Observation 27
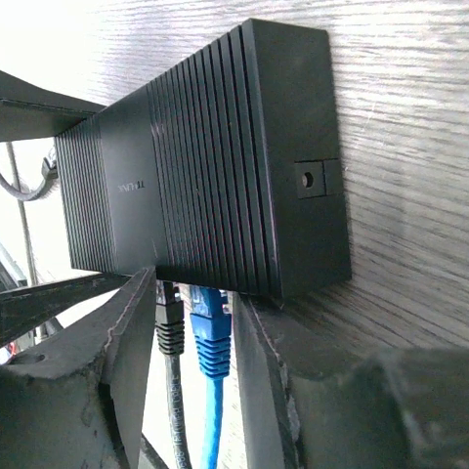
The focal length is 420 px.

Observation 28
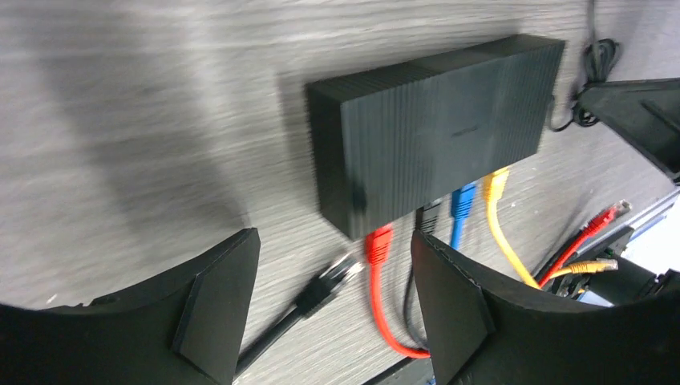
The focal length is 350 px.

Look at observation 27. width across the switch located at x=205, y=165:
6.6 cm.
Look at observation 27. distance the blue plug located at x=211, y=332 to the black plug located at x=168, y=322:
2.8 cm.
